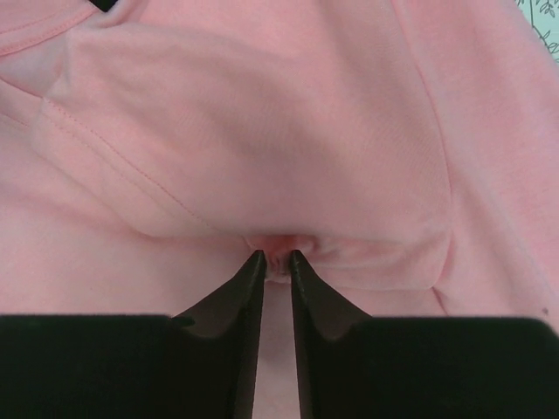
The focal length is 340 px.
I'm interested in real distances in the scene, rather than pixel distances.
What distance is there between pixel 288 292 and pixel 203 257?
0.043 metres

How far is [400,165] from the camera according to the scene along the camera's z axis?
147mm

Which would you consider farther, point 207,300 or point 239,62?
point 239,62

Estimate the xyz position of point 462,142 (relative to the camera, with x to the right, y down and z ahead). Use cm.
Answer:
(7.9, -3.0, 14.7)

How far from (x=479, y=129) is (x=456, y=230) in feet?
0.148

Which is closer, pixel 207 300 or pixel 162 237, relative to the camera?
pixel 207 300

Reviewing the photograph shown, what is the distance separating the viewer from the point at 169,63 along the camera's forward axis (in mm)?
144

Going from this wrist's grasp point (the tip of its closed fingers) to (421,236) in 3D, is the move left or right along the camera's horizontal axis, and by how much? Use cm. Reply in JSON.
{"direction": "right", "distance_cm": 6.3}

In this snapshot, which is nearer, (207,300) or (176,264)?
(207,300)

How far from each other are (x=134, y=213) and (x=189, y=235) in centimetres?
2.6

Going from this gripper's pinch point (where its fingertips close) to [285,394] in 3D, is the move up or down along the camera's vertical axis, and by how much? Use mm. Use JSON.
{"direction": "down", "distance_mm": 67}

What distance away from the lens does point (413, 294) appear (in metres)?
0.158

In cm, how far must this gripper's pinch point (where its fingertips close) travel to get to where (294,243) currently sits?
1.0

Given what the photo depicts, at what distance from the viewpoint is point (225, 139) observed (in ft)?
0.496

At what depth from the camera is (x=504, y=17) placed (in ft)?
0.477

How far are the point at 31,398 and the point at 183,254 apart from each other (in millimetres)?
132

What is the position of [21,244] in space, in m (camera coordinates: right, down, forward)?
(-0.124, 0.015, 0.163)

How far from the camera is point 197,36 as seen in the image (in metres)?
0.146

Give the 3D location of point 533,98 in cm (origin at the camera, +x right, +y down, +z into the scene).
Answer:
(11.0, -5.0, 14.8)

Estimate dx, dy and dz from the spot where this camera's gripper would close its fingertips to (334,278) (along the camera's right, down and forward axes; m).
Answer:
(0.026, 0.010, 0.007)

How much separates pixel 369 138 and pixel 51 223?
152 millimetres

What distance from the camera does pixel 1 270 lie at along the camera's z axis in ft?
0.539

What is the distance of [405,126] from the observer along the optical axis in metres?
0.146

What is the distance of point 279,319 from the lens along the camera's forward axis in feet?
0.523
